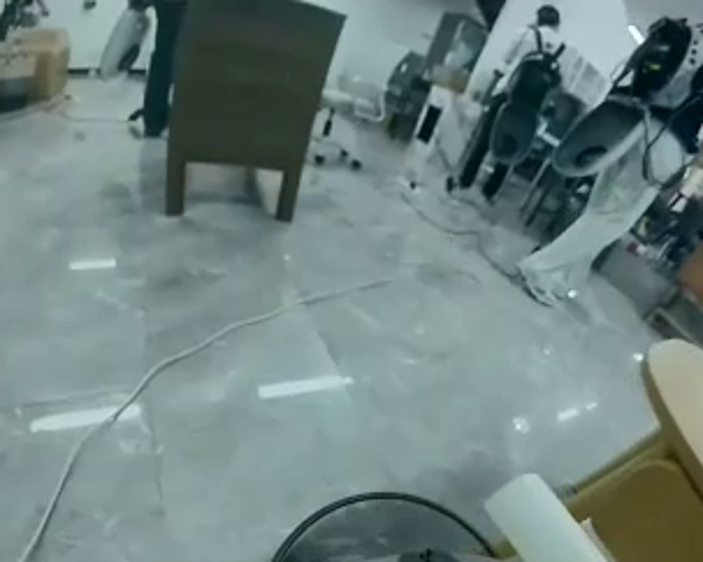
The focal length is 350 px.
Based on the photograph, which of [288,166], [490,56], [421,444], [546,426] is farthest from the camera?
[490,56]

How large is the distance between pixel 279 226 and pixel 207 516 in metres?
1.044

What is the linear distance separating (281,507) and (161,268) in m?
0.723

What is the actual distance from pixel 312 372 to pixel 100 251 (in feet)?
2.328

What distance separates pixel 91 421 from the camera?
52.1cm

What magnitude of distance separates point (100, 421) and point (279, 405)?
12.79 inches

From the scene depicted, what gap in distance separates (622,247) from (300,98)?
2.651 metres

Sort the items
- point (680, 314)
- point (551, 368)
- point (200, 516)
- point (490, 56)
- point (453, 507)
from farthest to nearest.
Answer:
point (490, 56), point (680, 314), point (551, 368), point (453, 507), point (200, 516)

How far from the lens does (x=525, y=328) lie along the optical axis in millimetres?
1225

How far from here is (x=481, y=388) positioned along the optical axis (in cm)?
85.0

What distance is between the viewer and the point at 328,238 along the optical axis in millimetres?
1363

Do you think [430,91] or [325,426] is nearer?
[325,426]

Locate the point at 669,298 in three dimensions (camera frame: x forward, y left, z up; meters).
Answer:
(1.949, -2.253, 0.014)

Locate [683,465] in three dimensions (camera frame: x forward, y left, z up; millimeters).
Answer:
(182, -271, -136)

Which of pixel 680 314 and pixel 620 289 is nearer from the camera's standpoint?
pixel 680 314

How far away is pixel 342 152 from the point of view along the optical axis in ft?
8.525

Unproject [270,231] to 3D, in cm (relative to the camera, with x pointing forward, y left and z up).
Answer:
(128.2, 28.5, 18.0)

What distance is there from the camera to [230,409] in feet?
2.025

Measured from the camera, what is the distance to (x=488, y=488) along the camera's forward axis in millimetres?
584

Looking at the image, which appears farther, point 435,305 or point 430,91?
point 430,91

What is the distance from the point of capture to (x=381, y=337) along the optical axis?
0.926 metres

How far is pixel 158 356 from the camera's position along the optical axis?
2.239 feet

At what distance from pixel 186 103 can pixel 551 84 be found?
225.2 cm
